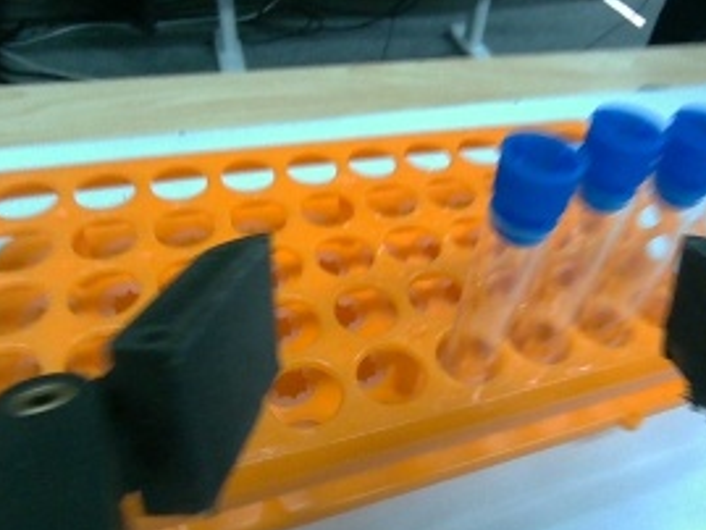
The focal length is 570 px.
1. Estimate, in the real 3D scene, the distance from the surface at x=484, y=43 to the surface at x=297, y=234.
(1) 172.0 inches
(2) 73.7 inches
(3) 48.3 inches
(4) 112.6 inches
2
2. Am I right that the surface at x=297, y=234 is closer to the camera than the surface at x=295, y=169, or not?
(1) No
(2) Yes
2
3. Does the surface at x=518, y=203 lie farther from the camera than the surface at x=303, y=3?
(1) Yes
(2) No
2
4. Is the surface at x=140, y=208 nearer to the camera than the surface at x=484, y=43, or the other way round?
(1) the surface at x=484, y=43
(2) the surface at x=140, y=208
2
